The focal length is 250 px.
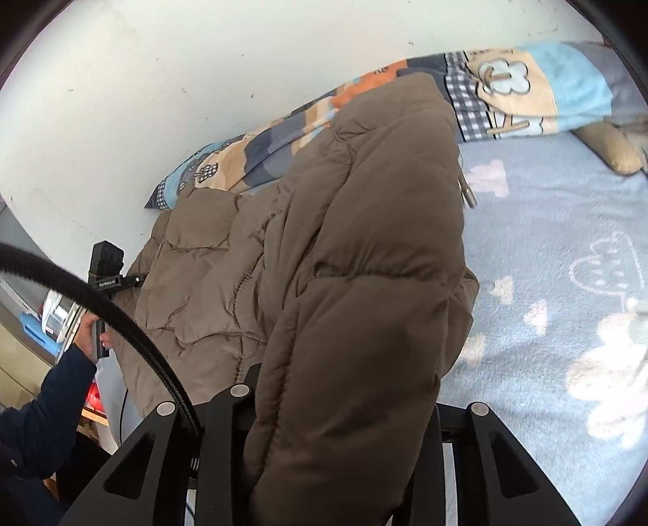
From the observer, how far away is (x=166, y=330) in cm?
18.9

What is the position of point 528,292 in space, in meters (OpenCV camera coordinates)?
(0.194, 0.014, 0.171)

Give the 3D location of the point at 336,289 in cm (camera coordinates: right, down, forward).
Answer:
(0.5, 0.4, 7.7)

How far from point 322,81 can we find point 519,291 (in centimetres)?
98.3

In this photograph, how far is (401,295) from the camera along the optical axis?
69 mm

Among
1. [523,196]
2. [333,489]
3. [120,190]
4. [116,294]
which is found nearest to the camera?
[333,489]

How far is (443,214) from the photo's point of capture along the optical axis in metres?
0.078

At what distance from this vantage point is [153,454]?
0.132 ft

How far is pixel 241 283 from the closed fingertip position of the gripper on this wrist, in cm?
7.1

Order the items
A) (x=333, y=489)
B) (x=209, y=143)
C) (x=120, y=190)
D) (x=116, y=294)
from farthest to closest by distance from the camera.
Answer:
(x=209, y=143), (x=120, y=190), (x=116, y=294), (x=333, y=489)

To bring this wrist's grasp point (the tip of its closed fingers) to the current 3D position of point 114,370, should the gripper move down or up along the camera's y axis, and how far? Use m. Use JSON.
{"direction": "down", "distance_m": 0.228}

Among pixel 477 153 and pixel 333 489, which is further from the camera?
pixel 477 153

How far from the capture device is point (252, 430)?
0.199 ft

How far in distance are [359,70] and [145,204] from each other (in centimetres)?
105.2

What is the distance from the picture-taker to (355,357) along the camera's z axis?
0.062m

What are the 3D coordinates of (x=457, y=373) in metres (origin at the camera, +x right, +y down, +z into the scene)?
(0.112, 0.078, 0.171)

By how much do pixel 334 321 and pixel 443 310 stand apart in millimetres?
32

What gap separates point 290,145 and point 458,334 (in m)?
0.591

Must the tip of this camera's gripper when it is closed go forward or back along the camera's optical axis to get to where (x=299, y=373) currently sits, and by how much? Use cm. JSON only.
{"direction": "back", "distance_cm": 6.3}

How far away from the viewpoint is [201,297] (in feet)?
0.584

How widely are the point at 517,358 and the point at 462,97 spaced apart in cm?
41.0

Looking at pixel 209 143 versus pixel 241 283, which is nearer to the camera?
pixel 241 283

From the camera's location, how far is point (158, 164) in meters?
0.918

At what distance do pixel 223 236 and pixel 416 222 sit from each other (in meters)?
0.187

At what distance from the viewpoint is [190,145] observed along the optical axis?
41.17 inches

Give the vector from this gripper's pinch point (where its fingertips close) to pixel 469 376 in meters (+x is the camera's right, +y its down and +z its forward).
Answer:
(0.119, 0.043, 0.034)

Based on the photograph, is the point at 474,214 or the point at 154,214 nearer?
the point at 474,214
